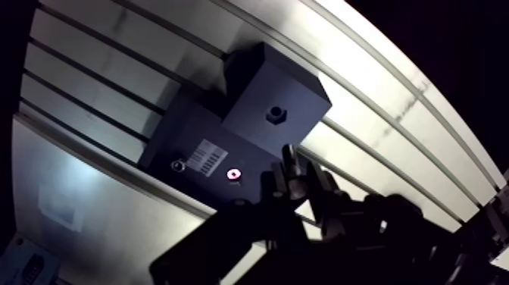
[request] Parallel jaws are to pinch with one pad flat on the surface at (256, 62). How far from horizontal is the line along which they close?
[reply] 5°.
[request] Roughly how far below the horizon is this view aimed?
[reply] 59°.
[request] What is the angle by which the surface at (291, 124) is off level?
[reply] 1°.
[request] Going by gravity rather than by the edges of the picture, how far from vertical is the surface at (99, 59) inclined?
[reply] 90°.
